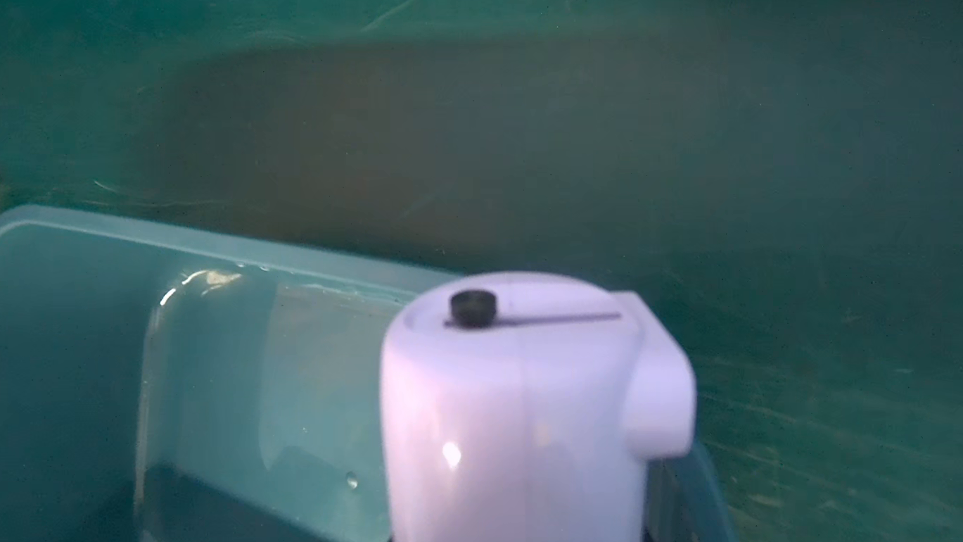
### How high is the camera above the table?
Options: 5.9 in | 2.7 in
5.9 in

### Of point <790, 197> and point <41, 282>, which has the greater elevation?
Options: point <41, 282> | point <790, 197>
point <41, 282>

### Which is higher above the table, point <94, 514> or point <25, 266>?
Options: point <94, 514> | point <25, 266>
point <25, 266>

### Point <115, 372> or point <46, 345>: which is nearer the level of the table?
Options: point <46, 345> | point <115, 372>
point <115, 372>

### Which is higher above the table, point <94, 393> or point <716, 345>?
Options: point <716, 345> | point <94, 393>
point <94, 393>

